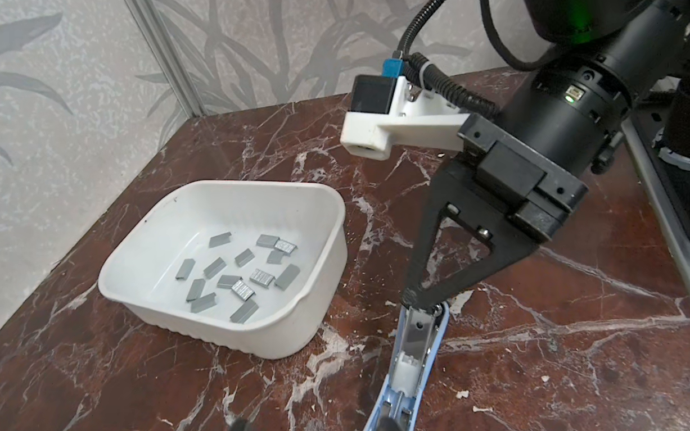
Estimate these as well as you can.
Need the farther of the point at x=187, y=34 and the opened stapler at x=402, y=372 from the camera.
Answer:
The point at x=187, y=34 is the more distant one.
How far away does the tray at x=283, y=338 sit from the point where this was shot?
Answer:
Estimated at 0.298 metres.
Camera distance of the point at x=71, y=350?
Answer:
Roughly 0.392 metres.
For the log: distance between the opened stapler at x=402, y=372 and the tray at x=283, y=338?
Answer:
Roughly 0.106 metres in a straight line.
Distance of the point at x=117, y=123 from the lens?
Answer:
The point at x=117, y=123 sits about 0.672 metres away.
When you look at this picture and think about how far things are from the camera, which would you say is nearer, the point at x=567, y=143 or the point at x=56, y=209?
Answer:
The point at x=567, y=143 sits closer.
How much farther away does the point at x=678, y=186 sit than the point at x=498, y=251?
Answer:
Just about 0.129 metres.
